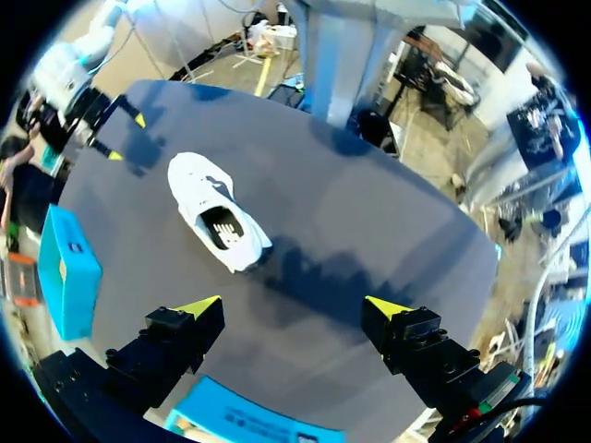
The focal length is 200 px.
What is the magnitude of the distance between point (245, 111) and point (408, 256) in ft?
1.688

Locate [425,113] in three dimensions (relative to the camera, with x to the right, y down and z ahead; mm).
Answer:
(1308, -1117, 1378)

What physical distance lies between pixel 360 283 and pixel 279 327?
0.174 metres

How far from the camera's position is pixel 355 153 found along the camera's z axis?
0.399 m

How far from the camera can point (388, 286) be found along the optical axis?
34.3 cm

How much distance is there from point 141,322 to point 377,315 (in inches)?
19.92

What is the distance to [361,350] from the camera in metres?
0.317

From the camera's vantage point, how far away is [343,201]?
377mm

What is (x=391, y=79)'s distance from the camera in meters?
1.461

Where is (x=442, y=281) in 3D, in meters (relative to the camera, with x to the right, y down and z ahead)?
(0.344, 0.127, 0.342)

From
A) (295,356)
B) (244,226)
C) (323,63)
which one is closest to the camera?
(244,226)

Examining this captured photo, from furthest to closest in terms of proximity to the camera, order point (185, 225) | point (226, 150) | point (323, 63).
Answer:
point (323, 63)
point (226, 150)
point (185, 225)

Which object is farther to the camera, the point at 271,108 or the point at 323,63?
the point at 323,63

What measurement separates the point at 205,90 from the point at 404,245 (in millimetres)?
686

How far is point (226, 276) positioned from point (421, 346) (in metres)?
0.348

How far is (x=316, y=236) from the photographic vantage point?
364 mm

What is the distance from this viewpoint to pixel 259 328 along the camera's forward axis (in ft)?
1.077

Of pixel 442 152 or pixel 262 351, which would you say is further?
pixel 442 152

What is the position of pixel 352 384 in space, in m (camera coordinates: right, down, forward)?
(0.123, 0.336, 0.299)

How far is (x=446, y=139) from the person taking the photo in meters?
1.323

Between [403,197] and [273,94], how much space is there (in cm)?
101.2

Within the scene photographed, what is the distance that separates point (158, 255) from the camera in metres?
0.355
